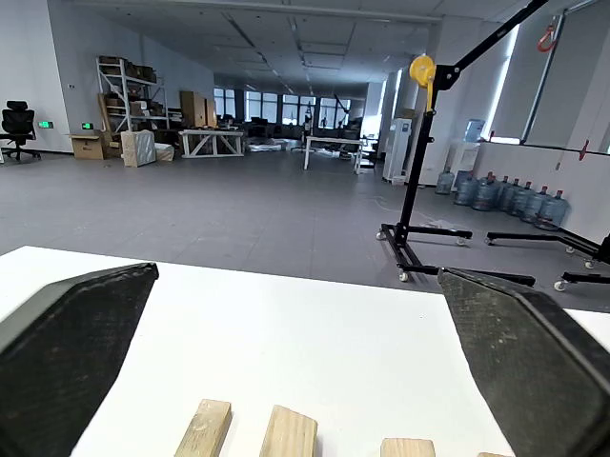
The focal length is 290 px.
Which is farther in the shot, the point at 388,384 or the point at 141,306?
the point at 388,384

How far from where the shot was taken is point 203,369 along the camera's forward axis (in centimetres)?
28.1

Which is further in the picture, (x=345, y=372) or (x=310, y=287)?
(x=310, y=287)

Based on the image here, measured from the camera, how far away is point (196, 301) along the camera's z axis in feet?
1.25

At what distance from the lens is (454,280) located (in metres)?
0.09

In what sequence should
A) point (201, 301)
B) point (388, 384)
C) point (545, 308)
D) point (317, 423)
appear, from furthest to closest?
point (201, 301), point (388, 384), point (317, 423), point (545, 308)

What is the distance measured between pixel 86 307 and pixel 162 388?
0.23 m

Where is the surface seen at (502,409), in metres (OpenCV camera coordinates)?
(0.046, 0.037, 0.067)

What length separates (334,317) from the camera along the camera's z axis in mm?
372

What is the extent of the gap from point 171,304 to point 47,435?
13.54 inches

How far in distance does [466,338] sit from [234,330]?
0.29 m

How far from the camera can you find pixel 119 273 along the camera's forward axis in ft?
0.26

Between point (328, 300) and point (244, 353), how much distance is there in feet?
0.48

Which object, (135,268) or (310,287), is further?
(310,287)

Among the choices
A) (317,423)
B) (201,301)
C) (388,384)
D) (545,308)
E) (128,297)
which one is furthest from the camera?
(201,301)

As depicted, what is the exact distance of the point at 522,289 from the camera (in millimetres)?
66

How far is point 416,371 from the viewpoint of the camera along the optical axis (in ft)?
0.98

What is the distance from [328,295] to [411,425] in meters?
0.20

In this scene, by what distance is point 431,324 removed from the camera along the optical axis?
1.229ft

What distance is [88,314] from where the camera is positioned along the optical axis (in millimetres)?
66

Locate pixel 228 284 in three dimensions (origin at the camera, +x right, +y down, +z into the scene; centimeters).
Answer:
(-11.2, 5.1, 42.2)

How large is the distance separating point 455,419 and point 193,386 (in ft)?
0.77

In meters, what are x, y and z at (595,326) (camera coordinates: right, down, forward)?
(0.402, 0.106, 0.396)
